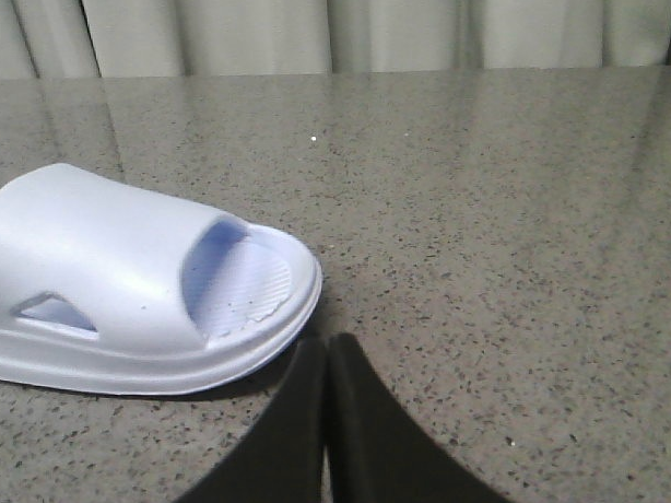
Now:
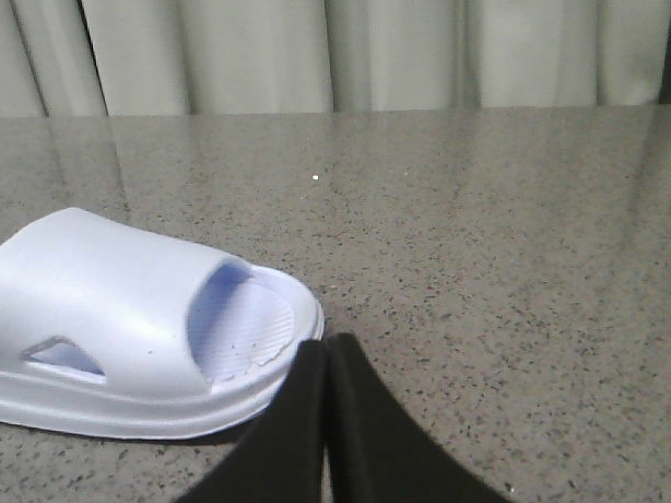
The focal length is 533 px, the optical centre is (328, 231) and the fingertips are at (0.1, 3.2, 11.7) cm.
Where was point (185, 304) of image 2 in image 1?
[179, 261]
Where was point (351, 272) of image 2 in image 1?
[350, 232]
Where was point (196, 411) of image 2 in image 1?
[192, 367]
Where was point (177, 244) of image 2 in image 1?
[170, 201]
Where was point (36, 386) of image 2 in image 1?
[28, 342]
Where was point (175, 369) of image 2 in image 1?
[169, 325]
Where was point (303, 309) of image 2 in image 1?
[301, 267]
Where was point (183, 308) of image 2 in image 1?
[176, 265]
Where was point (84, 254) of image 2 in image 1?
[74, 209]
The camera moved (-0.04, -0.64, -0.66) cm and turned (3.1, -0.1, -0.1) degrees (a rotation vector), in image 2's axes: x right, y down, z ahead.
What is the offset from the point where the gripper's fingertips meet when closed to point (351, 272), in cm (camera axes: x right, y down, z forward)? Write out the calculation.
In image 1: (350, 232)
Lens distortion: small
With the camera's turn undone = (350, 232) rotated by (-3.1, 0.1, 0.1) degrees = (351, 261)
Shift in y = 261 − 272 = -11 px
Pixels from centre = 261 − 231 = 30 px
Depth = (focal length × move down − pixels from centre × move ahead) ÷ shift = (533 × (-0.64) − 30 × (-0.66)) ÷ (-11) = (-341.12 − (-19.8)) ÷ (-11) = -321.32 ÷ (-11) = 29.2 cm
Right of the camera = (x − centre x) × depth ÷ focal length = (351 − 328) × 29.2 ÷ 533 = 1.3 cm
Down from the camera = (y − centre y) × depth ÷ focal length = (272 − 231) × 29.2 ÷ 533 = 2.2 cm
Offset = (right, down, depth) − fingertips = (1.3, 2.2, 29.2) − (0.1, 3.2, 11.7) = (1.2, -1.0, 17.5) cm
Between the fingers? no
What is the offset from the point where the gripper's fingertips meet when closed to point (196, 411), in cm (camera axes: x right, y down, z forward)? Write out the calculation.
In image 1: (192, 367)
Lens distortion: small
With the camera's turn undone = (192, 367) rotated by (-3.1, 0.1, 0.1) degrees = (191, 398)
Shift in y = 398 − 411 = -13 px
Pixels from centre = 398 − 231 = 167 px
Depth = (focal length × move down − pixels from centre × move ahead) ÷ shift = (533 × (-0.64) − 167 × (-0.66)) ÷ (-13) = (-341.12 − (-110.22)) ÷ (-13) = -230.9 ÷ (-13) = 17.8 cm
Right of the camera = (x − centre x) × depth ÷ focal length = (196 − 328) × 17.8 ÷ 533 = -4.4 cm
Down from the camera = (y − centre y) × depth ÷ focal length = (411 − 231) × 17.8 ÷ 533 = 6.0 cm
Offset = (right, down, depth) − fingertips = (-4.4, 6.0, 17.8) − (0.1, 3.2, 11.7) = (-4.5, 2.8, 6.1) cm
Between the fingers? no
